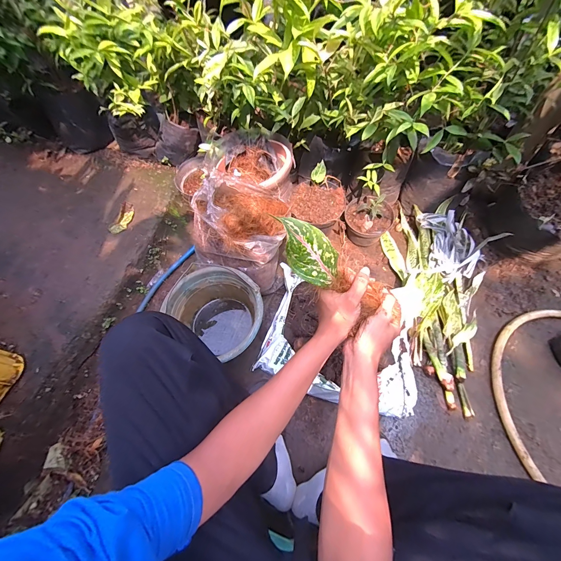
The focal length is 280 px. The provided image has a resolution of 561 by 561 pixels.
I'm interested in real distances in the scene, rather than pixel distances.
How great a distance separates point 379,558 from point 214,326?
0.645 meters

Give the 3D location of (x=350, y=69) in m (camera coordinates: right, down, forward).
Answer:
(0.168, -0.509, 0.670)

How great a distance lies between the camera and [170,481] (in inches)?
12.18

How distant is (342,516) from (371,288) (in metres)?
0.296

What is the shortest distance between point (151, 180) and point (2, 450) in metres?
0.897

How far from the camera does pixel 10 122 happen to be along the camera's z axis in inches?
46.11

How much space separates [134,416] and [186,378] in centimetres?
9.2

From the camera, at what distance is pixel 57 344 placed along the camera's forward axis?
31.52 inches

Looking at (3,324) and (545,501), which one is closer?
(545,501)

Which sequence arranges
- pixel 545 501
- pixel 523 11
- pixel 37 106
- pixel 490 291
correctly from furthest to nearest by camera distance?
pixel 37 106 → pixel 490 291 → pixel 523 11 → pixel 545 501

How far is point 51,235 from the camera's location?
97.2 centimetres

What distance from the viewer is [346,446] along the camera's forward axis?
37.1 cm

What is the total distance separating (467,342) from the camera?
735 millimetres

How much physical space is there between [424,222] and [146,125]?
1.038 meters

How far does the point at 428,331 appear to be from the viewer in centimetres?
75.0

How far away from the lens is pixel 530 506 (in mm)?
282

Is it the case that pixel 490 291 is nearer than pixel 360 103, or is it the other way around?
pixel 360 103

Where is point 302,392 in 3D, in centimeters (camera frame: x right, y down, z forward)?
(3.4, 17.0, 42.2)

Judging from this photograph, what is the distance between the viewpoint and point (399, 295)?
0.742 m

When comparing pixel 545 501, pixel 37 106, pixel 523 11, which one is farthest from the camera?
pixel 37 106

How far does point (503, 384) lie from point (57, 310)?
1.255 metres

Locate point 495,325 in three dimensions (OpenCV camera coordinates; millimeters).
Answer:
(588, 123, 763)

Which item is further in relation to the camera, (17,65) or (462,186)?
(17,65)
